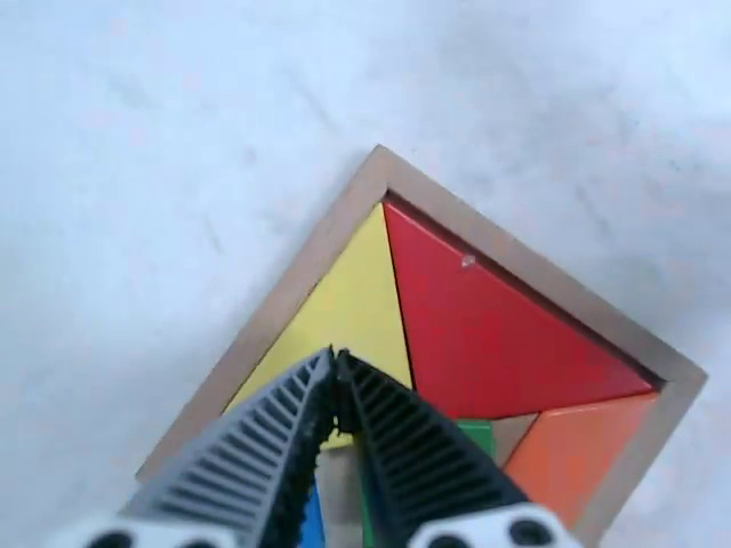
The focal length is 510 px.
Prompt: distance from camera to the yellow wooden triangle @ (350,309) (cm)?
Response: About 15.4 centimeters from the camera.

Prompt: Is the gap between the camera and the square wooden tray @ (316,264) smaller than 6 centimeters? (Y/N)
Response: N

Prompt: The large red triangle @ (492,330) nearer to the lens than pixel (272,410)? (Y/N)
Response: N

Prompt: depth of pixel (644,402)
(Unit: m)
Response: I'd say 0.153 meters.

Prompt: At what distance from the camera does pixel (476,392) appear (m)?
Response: Looks like 0.152 meters.

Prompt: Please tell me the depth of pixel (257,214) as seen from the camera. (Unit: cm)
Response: 16.4 centimeters from the camera.

